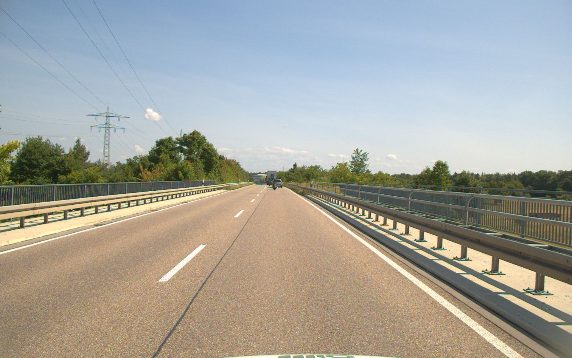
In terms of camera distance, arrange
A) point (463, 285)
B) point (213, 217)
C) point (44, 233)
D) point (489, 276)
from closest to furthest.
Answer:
point (463, 285), point (489, 276), point (44, 233), point (213, 217)

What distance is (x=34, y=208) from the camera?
12.9m

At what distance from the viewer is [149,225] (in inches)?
590

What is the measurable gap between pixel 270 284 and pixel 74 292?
2644 mm

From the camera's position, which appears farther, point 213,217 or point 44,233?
point 213,217

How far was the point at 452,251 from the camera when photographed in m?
9.75

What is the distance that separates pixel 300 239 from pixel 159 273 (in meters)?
4.93

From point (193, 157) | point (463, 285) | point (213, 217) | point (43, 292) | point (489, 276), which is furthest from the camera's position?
point (193, 157)

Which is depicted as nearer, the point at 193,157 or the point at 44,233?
the point at 44,233

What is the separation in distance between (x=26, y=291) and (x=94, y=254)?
9.77ft

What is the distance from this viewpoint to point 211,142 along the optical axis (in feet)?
247

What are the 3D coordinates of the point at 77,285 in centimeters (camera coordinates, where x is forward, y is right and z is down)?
(679, -301, 147)

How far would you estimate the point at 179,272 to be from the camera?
7.72 m

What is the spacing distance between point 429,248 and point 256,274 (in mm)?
4231

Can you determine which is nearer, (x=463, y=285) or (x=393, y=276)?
(x=463, y=285)

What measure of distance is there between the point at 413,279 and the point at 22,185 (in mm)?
12360

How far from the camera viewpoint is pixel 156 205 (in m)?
23.7

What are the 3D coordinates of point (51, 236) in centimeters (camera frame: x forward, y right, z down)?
(1204, -599, 144)

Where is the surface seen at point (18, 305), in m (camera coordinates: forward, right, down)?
(5.70, -3.23, 1.46)

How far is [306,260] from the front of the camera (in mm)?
8922

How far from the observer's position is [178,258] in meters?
9.08

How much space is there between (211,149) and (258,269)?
2657 inches

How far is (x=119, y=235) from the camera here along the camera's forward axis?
12422 millimetres
